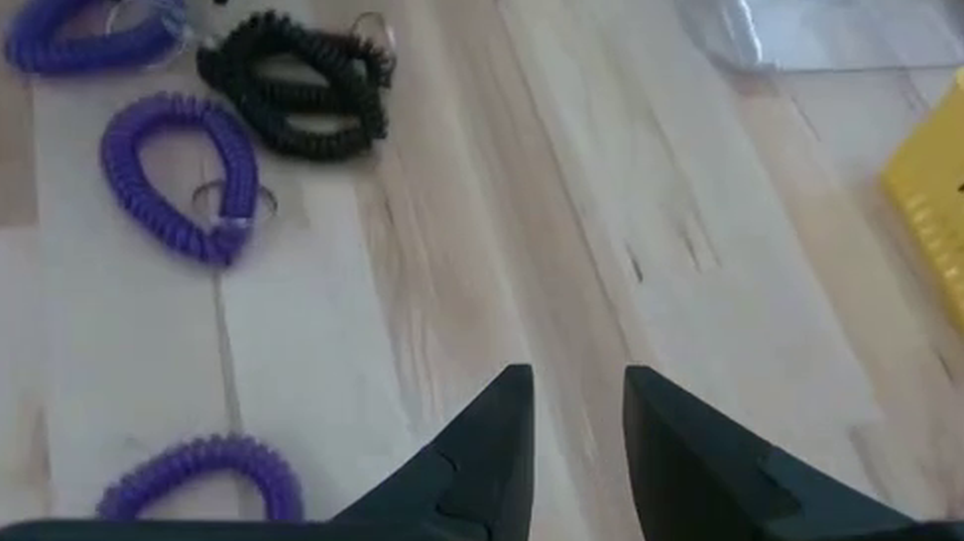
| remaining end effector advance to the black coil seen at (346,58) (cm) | 12.9 |
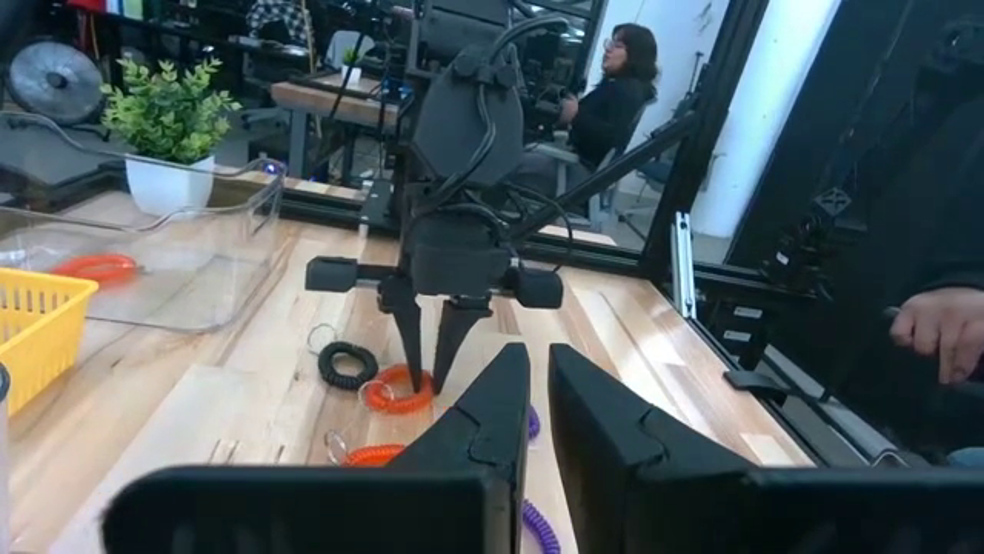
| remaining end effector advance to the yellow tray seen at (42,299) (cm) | 19.2 |
